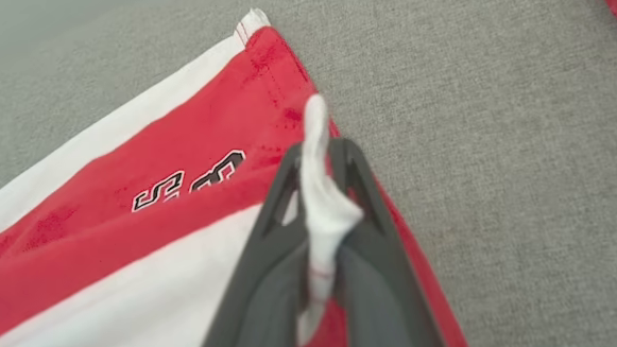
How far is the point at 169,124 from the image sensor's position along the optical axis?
0.265m

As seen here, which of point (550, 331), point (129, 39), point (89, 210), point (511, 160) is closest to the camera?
point (550, 331)

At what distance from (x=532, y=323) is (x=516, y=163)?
0.053 metres

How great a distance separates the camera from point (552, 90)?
193mm

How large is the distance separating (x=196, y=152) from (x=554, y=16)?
16.5 cm

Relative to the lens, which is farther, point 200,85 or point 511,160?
point 200,85

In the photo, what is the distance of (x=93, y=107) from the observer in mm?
303

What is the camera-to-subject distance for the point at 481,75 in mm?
208

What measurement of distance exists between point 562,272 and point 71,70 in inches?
12.02

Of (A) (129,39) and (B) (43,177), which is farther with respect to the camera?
(A) (129,39)

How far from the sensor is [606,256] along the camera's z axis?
164mm

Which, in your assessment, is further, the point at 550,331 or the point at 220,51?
the point at 220,51

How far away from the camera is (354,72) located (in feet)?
0.765

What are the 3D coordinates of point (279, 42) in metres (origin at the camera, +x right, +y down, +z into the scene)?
(-0.014, -0.065, 0.258)

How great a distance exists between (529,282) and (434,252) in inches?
1.21

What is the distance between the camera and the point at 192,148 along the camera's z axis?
248 mm

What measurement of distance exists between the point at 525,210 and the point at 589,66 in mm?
62

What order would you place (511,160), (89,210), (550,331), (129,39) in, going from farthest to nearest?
(129,39)
(89,210)
(511,160)
(550,331)

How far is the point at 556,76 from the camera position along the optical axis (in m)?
0.195

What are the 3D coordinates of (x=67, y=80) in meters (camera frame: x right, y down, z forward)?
(-0.155, -0.060, 0.334)

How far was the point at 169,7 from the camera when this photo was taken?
33.2 centimetres

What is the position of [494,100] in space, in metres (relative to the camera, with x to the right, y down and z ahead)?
(0.071, -0.028, 0.200)

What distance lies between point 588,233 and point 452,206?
0.043 m
